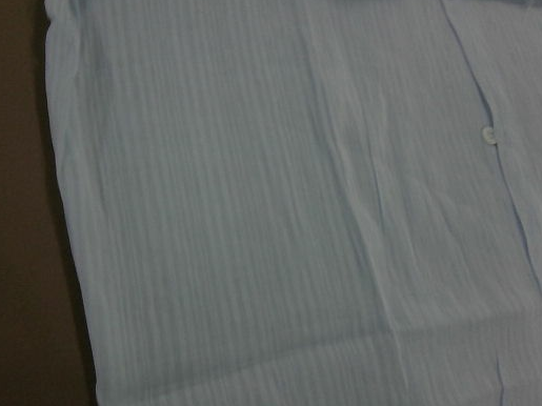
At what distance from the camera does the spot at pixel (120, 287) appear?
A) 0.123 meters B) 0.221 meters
B
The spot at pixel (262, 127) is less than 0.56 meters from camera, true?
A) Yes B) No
A
